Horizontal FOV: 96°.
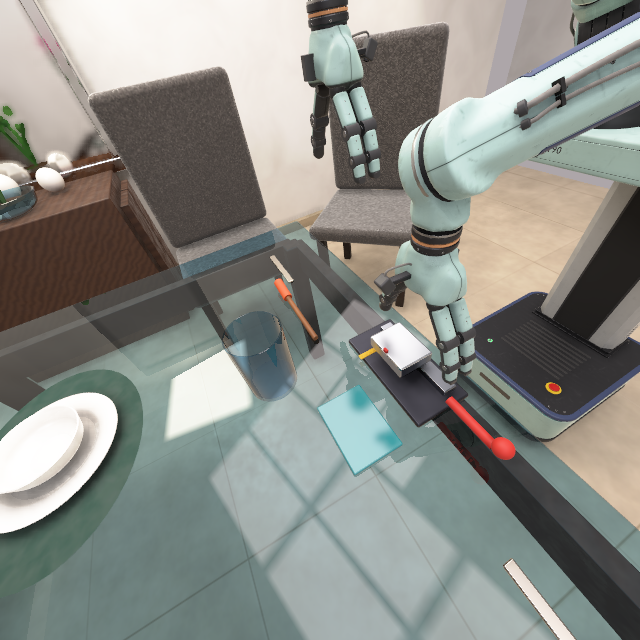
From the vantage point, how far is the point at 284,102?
79.81 inches

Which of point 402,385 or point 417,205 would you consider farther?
point 402,385

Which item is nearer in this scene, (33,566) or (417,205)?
(417,205)

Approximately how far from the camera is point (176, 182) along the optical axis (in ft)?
4.586

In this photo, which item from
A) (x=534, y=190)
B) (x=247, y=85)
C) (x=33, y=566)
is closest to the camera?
(x=33, y=566)

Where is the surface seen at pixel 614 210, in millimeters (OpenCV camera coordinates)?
(924, -344, 891)

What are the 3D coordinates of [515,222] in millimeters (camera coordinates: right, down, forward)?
(1541, -769, 2238)

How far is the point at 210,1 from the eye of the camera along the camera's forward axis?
5.186 feet

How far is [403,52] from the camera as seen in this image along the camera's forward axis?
128.5cm

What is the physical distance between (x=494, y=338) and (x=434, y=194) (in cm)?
112.9

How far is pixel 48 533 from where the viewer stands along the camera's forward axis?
475 millimetres

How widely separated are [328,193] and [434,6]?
4.850 ft

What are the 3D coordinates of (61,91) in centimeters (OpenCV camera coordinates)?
(-133.4, -117.9, 146.5)

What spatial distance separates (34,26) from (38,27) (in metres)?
0.014

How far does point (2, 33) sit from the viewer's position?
1.285m

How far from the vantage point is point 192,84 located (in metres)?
1.213

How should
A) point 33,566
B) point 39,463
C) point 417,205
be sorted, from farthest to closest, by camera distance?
point 39,463 > point 33,566 > point 417,205

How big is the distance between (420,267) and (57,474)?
2.448 ft

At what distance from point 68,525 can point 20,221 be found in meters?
1.492

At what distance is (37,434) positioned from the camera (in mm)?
586

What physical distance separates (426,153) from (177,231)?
5.137ft

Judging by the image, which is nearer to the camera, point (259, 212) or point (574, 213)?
point (259, 212)

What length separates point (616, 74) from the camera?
0.242m
